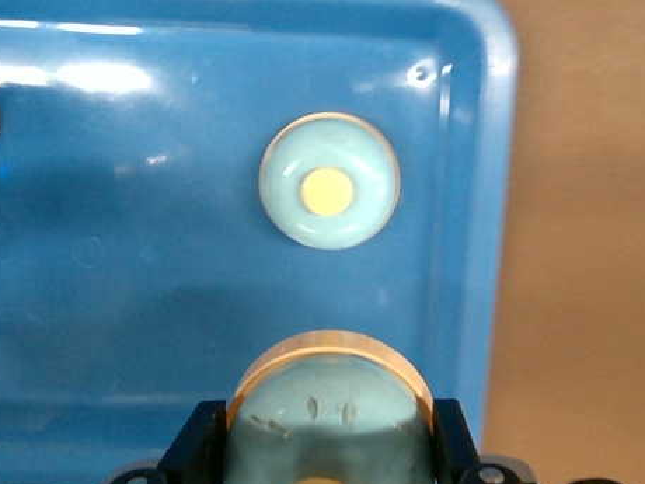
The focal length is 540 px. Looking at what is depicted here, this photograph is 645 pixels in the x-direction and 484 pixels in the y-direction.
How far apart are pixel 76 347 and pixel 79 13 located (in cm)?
16.4

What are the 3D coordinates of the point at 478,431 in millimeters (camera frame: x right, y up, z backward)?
(75, -91, -258)

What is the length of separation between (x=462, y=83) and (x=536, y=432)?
0.193m

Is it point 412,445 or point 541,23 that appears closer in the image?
point 412,445

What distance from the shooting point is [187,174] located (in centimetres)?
26.8

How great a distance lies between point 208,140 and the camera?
264 mm

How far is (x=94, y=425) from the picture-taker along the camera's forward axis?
301 mm

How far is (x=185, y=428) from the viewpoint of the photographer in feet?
0.469

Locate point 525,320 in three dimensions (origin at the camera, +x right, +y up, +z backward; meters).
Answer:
(0.106, -0.041, -0.279)

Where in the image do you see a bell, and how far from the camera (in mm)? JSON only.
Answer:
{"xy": [327, 441], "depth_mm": 134}

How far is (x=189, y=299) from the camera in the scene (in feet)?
0.926

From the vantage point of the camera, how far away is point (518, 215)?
267mm

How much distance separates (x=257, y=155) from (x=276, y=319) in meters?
0.084

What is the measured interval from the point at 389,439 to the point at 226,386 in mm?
173

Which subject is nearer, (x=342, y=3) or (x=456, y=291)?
(x=342, y=3)

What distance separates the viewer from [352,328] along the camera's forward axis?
11.07 inches

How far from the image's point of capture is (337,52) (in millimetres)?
251

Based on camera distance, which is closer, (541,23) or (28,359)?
(541,23)
